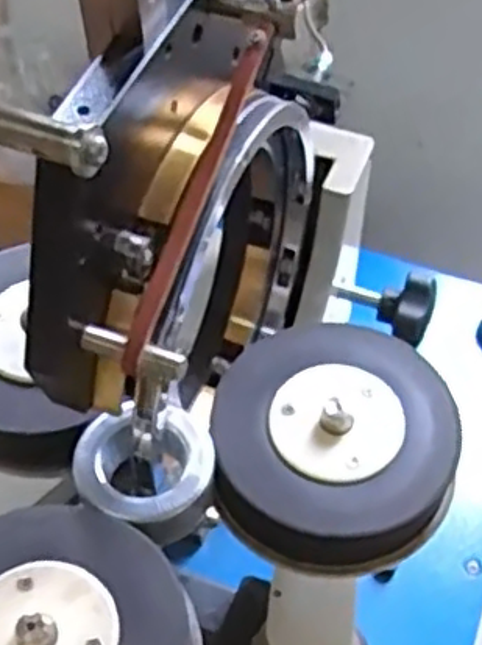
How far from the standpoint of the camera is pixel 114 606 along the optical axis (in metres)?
0.394

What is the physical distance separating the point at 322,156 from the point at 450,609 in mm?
340

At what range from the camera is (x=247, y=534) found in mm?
457

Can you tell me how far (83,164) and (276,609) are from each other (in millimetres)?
329

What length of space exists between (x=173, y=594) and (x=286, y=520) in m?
0.068

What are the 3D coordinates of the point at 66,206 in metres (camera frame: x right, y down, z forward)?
(-0.073, -0.047, 0.382)

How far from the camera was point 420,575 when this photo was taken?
2.083ft

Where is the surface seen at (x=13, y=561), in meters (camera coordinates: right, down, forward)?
(-0.106, 0.112, 0.408)

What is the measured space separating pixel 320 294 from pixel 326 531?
0.250 m

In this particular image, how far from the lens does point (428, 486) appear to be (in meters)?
0.433

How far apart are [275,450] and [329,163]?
0.250 m

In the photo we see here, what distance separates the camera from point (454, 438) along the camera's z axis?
17.66 inches

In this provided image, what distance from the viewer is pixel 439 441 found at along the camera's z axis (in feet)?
1.470

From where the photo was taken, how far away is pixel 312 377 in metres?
0.472

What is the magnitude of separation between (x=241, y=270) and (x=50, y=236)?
0.255m

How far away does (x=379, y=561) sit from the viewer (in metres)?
0.450

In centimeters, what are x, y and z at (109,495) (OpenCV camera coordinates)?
(-6.5, 8.6, 43.2)

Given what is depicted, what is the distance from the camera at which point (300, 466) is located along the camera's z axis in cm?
44.6
